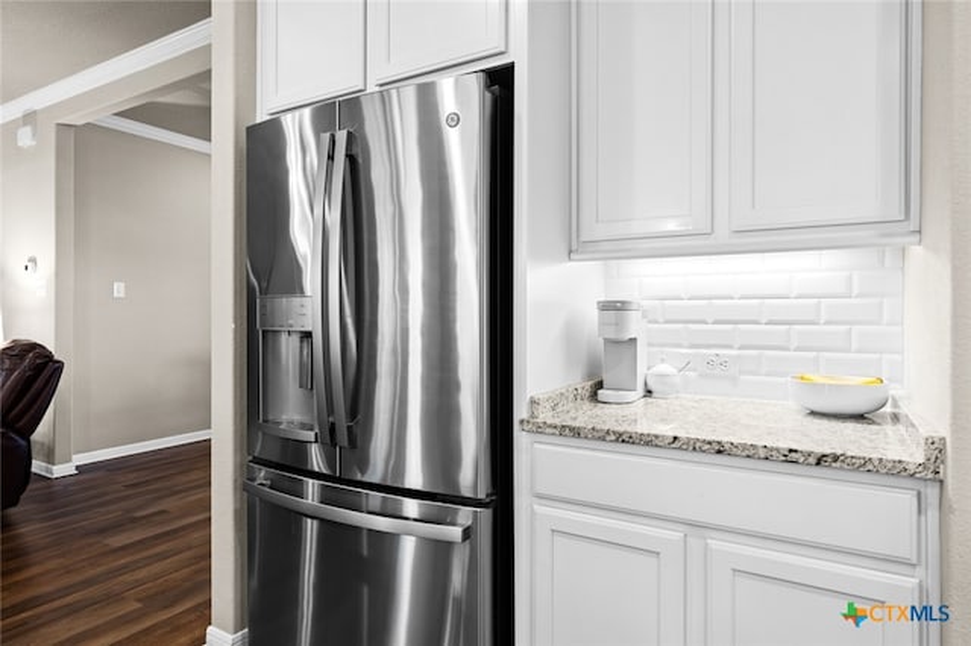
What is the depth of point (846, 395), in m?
1.564
